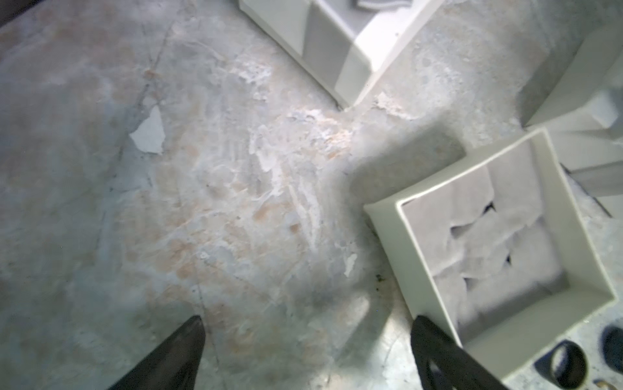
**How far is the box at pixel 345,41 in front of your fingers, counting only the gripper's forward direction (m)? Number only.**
0.031

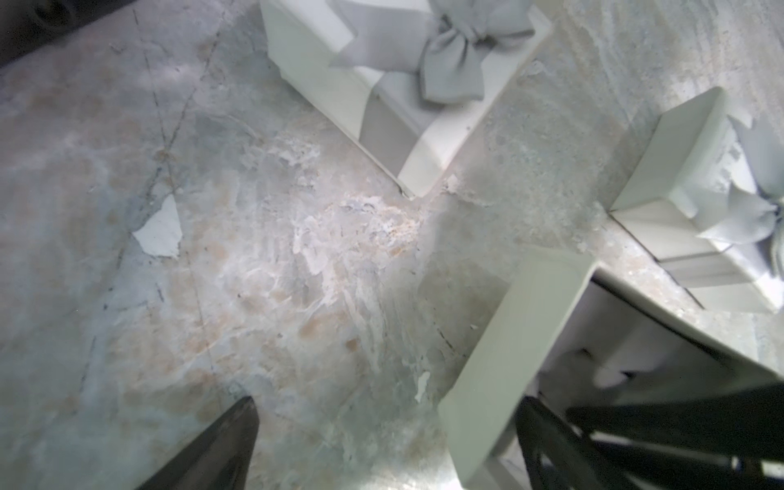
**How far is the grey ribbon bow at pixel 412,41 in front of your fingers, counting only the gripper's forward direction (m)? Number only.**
0.041

